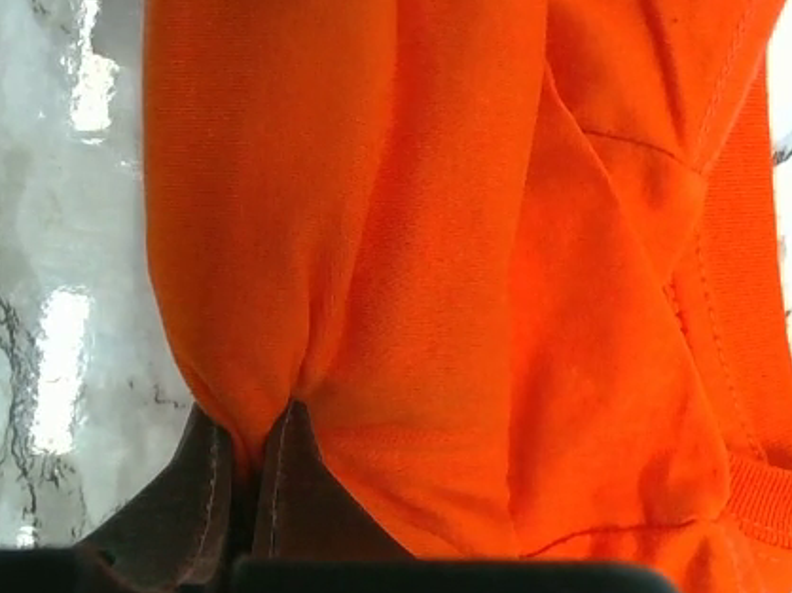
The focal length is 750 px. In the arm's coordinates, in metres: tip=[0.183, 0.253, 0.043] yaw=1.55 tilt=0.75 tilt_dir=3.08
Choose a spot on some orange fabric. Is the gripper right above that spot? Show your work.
Orange fabric: at (459, 158)
Going straight down, the gripper lands at: (258, 388)
Error right in the picture: about 0.038 m
Error up in the picture: about 0.051 m
Picture right, in the arm's axes = (cos(yaw), sin(yaw)) = (cos(1.55), sin(1.55)) = (0.021, 1.000)
Picture up, in the arm's axes = (-sin(yaw), cos(yaw)) = (-1.000, 0.021)
Move = error right * picture right + error up * picture up = 0.038 * (0.021, 1.000) + 0.051 * (-1.000, 0.021) = (-0.050, 0.039) m
Target = tip + move = (0.183, 0.253) + (-0.050, 0.039) = (0.133, 0.292) m
Distance to move = sqrt((-0.050)^2 + 0.039^2) = 0.063 m
Lined up (within 0.02 m)? 0.063 >= 0.02, so no
